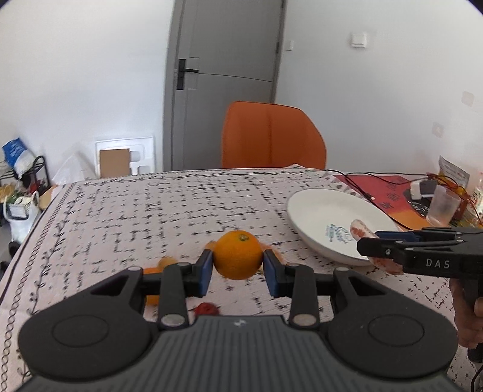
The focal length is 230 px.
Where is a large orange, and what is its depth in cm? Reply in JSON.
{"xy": [237, 252], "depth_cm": 14.3}
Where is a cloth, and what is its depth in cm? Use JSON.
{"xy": [101, 228], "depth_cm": 29.6}
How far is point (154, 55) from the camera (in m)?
1.251
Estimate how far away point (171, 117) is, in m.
1.515
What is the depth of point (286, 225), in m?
0.365
